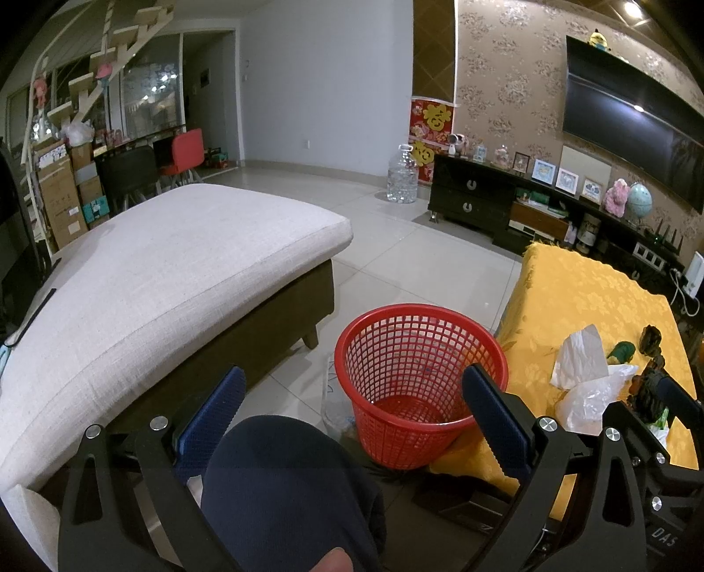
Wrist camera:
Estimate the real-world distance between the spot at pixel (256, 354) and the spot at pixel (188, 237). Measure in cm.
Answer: 29.1
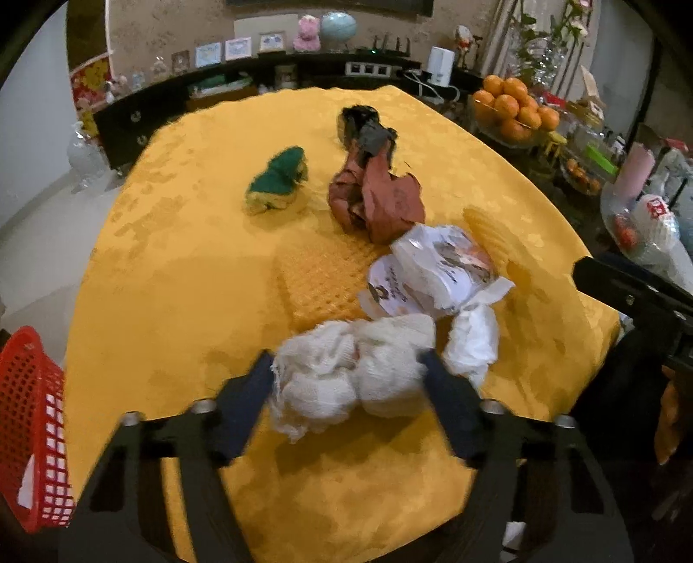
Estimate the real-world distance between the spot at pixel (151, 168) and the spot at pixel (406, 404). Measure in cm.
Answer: 38.6
